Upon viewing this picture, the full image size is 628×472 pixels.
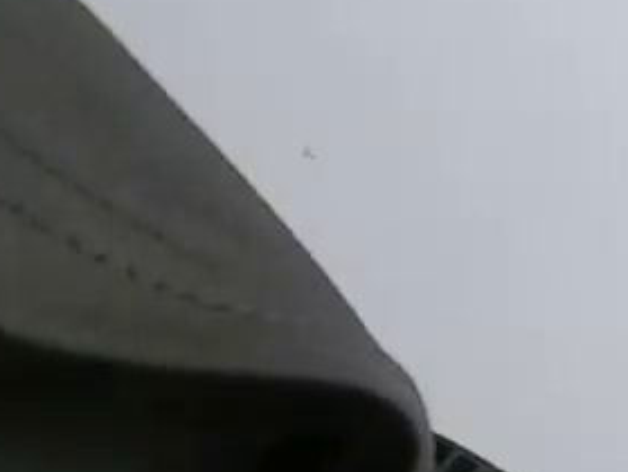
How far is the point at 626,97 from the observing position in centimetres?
31.4

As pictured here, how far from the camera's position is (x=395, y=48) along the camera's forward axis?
33.2cm

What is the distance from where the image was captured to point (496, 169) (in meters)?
0.33

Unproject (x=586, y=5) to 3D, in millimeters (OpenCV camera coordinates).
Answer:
(85, -73, 312)

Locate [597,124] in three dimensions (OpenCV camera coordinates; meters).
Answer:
(0.091, -0.036, 0.319)

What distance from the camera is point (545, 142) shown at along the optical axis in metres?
0.33

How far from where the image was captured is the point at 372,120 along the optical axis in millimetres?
340

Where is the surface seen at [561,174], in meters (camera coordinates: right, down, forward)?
(0.081, -0.021, 0.326)

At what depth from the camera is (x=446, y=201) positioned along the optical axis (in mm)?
339

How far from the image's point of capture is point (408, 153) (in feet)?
1.11

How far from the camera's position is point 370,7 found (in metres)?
0.33

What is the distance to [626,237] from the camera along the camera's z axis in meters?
0.33
